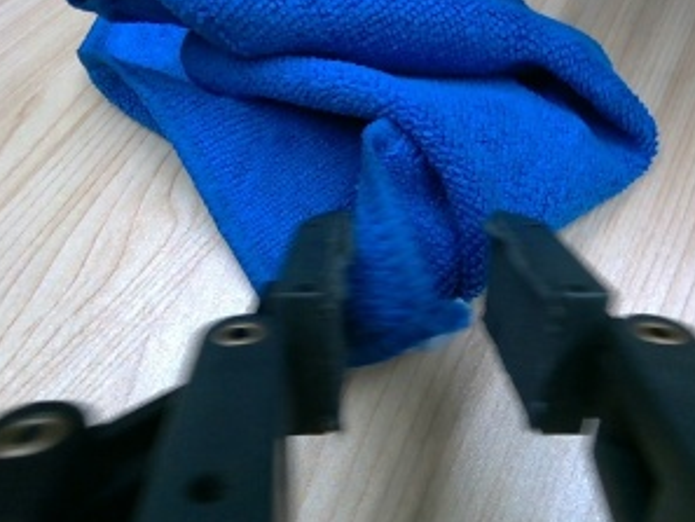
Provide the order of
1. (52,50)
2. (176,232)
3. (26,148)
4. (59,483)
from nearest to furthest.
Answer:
(59,483) < (176,232) < (26,148) < (52,50)

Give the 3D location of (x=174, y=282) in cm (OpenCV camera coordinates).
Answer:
(-4.8, 0.6, 14.5)

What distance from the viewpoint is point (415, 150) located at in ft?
0.357

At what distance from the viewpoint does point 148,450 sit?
0.228ft

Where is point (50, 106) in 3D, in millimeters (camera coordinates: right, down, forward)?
(-103, -54, 183)

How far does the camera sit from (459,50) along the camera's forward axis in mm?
114

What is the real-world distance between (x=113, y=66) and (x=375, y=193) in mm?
112

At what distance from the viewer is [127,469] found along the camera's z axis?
6.7 cm

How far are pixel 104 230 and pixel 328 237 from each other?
3.57 inches

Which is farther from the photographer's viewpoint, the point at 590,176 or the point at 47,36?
the point at 47,36

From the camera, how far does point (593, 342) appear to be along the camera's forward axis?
0.245 feet

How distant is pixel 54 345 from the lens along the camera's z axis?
138 millimetres

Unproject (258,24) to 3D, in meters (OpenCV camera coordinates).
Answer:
(-0.018, -0.050, 0.108)

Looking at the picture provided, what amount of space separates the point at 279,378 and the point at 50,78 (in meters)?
0.178

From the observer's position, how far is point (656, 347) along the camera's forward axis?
2.65 inches

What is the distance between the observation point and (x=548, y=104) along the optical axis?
0.419 feet

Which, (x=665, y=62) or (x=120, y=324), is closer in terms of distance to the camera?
(x=120, y=324)

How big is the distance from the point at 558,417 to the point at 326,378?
38 mm

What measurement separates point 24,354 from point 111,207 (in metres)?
0.048

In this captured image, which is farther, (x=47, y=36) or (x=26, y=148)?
(x=47, y=36)

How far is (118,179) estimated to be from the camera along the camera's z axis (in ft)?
0.541

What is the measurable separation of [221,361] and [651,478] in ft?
0.197

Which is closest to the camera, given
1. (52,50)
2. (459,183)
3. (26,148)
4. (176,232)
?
(459,183)
